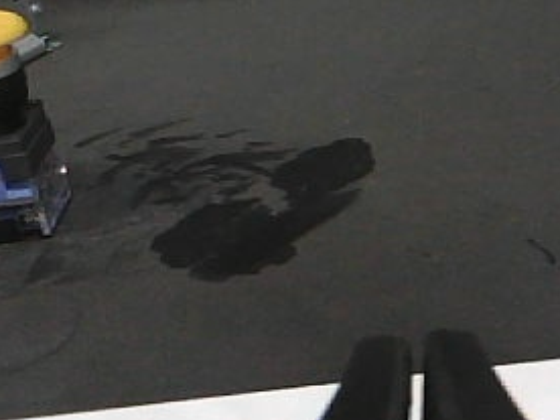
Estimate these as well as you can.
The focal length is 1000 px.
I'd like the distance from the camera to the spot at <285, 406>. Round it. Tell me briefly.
That's 23 centimeters.
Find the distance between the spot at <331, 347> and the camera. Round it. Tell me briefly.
The spot at <331, 347> sits about 29 centimeters away.
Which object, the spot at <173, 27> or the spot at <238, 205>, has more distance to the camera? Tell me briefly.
The spot at <173, 27> is further away.
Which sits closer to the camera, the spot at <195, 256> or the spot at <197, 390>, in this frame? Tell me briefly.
I'd say the spot at <197, 390>.
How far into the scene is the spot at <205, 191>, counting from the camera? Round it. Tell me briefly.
39 centimeters, roughly.
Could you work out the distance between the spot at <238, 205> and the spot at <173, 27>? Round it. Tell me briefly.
Just about 24 centimeters.
